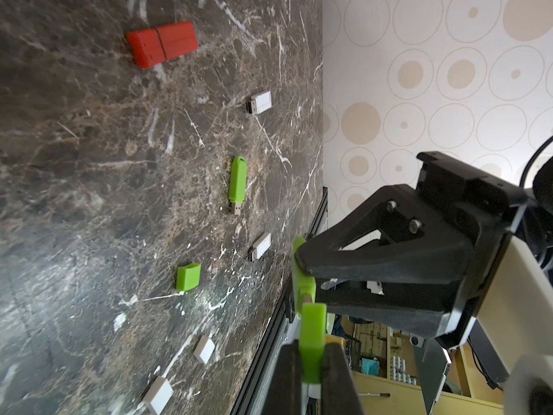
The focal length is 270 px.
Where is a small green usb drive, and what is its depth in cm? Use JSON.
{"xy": [238, 164], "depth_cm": 27.2}
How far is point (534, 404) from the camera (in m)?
0.093
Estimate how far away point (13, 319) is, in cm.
11.3
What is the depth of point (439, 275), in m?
0.132
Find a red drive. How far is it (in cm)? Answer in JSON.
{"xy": [160, 44], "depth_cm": 16.5}
